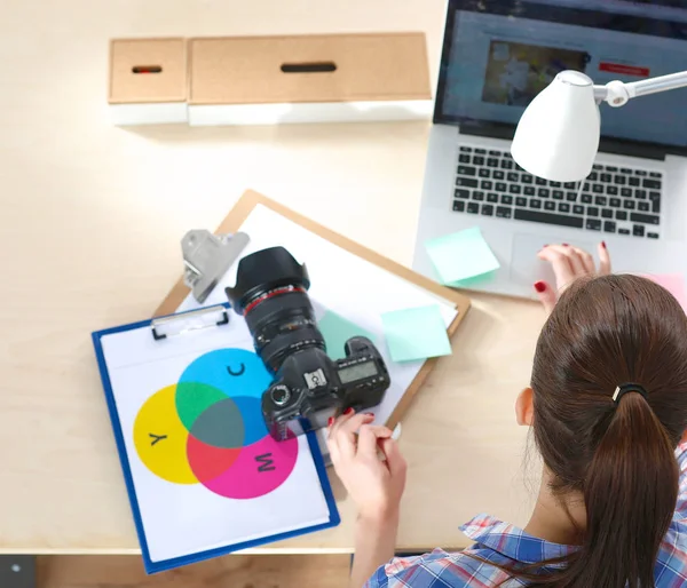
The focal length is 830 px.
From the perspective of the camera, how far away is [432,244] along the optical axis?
1.11 meters

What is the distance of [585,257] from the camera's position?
109cm

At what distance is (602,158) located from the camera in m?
1.18

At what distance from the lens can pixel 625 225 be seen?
1136 mm

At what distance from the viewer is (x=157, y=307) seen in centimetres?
106

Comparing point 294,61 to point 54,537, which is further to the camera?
point 294,61

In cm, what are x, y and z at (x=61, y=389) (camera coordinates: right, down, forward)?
(-34, 12, 100)

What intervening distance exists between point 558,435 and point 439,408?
0.28 metres

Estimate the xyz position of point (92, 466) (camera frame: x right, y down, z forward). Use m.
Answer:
(-0.29, 0.20, 0.96)

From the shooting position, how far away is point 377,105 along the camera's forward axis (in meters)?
1.18

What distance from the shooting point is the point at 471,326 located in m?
1.07

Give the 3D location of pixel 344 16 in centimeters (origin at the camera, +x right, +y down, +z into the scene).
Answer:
(0, -43, 129)

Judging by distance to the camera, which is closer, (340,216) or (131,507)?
(131,507)

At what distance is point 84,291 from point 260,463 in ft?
1.08

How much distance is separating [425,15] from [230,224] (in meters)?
0.48

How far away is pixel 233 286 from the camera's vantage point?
104 cm

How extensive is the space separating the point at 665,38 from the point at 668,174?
21 cm

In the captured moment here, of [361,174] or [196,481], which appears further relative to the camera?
[361,174]

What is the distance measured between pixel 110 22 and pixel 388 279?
23.5 inches

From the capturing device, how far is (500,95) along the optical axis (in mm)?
1126

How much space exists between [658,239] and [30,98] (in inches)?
35.5
